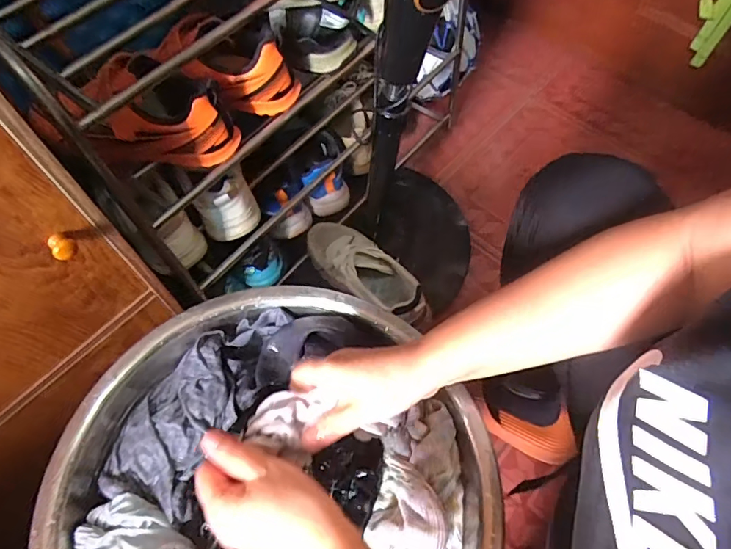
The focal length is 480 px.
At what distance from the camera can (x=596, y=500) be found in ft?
0.825

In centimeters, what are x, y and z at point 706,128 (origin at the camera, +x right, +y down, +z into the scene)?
(72.5, -31.0, 102.4)

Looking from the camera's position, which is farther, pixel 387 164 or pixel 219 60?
pixel 387 164

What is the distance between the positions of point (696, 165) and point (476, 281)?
1.896 ft

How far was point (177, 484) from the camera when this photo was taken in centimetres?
43.2

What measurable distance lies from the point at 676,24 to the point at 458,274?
66.3 cm

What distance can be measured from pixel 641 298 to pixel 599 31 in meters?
1.089

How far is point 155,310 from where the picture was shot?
0.578 metres

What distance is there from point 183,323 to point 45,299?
4.75 inches

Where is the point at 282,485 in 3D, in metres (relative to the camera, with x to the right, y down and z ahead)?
(-0.057, 0.145, 0.330)

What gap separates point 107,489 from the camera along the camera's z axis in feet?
1.391

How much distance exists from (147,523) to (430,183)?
2.591 feet

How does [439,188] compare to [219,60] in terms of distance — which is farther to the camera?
[439,188]

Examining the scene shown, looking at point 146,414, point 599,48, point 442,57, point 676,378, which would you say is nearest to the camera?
point 676,378

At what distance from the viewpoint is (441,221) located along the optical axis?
1036mm

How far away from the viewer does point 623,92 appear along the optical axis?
1.079 metres

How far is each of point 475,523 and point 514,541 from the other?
0.368 m

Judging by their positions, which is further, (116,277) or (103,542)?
(116,277)

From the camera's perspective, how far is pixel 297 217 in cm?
83.0

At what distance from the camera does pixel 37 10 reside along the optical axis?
0.560 metres

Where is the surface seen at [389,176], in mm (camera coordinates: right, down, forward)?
(49, -200, 984)

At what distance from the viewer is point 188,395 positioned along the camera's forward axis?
45.6cm

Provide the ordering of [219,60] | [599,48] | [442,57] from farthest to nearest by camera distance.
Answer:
[599,48] > [442,57] > [219,60]
